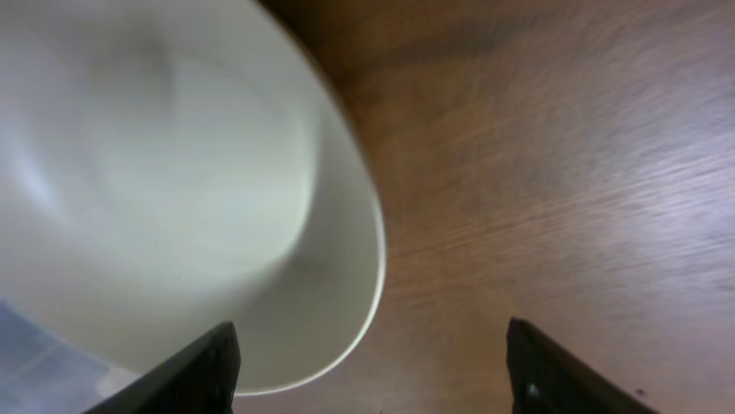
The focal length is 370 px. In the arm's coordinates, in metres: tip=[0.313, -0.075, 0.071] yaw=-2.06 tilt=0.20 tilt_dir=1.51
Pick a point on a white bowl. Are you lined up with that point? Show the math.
White bowl: at (192, 220)
Going straight down, the gripper lands at: (398, 197)
Gap right in the image ≈ -0.106 m
Gap up in the image ≈ -0.024 m
Image right, in the arm's axes = (cos(yaw), sin(yaw)) = (cos(-2.06), sin(-2.06)) = (-0.470, -0.883)
Image up, in the arm's axes = (-sin(yaw), cos(yaw)) = (0.883, -0.470)
Move = gap right × image right + gap up × image up = -0.106 × (-0.470, -0.883) + (-0.024) × (0.883, -0.470) = (0.029, 0.105) m
Target = tip + move = (0.313, -0.075) + (0.029, 0.105) = (0.342, 0.030) m
Length of the move = √(0.029² + 0.105²) = 0.109 m
Lined up (within 0.02 m)? 0.109 ≥ 0.02, so no
